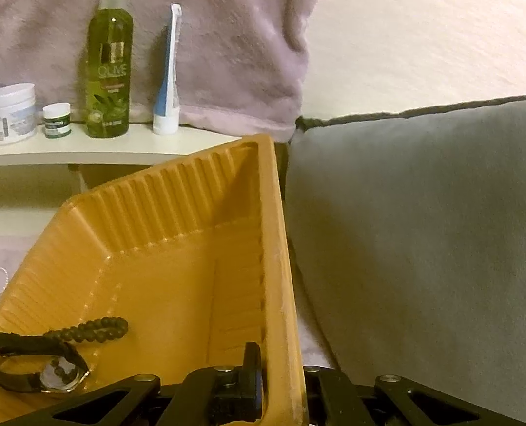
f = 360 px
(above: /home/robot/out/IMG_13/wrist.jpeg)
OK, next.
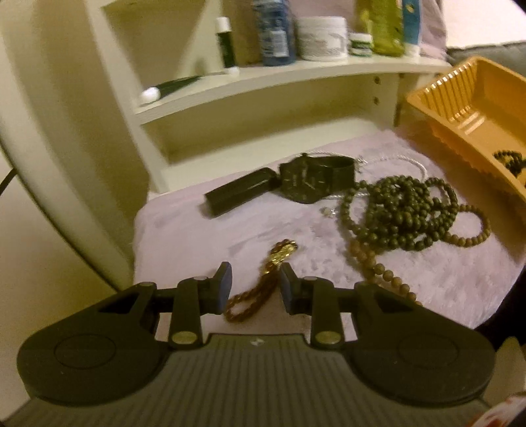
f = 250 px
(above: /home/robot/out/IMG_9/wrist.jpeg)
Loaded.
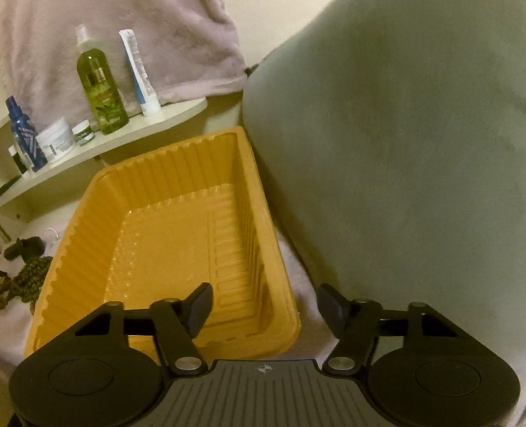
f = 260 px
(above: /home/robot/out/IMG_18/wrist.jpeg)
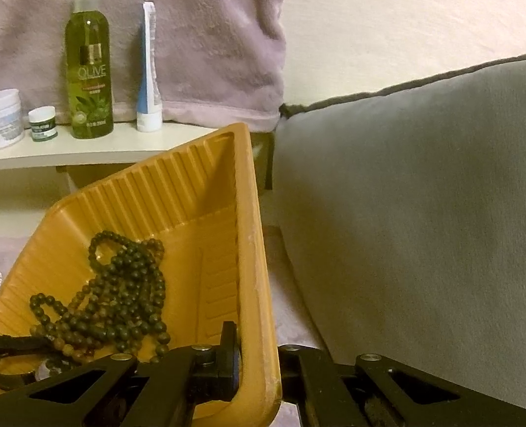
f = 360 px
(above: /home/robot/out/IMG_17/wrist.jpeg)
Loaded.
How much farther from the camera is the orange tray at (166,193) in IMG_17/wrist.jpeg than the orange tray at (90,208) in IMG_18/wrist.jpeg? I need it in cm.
6.1 cm
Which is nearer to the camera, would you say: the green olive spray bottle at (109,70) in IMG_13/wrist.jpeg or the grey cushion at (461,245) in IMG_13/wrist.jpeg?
the grey cushion
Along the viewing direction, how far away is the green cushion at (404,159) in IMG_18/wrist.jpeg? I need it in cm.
10.8 cm
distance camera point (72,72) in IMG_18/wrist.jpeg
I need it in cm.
28.1 cm
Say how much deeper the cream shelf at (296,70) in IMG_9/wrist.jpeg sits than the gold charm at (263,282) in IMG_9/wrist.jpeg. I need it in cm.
6.0 cm
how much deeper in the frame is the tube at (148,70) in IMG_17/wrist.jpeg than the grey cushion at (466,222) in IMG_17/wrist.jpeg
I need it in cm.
15.1 cm
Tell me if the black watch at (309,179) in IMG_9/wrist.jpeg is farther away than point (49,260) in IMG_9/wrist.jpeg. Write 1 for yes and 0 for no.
0
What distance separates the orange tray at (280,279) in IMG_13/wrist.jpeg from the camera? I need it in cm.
12.8 cm
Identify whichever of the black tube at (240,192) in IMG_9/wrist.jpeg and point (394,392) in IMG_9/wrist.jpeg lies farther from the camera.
the black tube at (240,192) in IMG_9/wrist.jpeg
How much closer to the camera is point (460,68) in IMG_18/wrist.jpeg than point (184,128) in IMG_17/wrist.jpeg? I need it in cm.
30.5 cm
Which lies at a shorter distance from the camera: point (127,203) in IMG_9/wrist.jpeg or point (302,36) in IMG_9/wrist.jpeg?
point (302,36) in IMG_9/wrist.jpeg
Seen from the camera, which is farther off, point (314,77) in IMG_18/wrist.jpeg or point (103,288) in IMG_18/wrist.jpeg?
point (103,288) in IMG_18/wrist.jpeg
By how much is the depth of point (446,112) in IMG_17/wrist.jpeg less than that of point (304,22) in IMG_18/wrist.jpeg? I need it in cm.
12.7 cm
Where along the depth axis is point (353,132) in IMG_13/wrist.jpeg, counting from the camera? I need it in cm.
31.0 cm
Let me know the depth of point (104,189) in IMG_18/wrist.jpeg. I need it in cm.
29.2 cm
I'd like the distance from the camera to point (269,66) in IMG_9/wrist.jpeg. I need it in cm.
24.5 cm
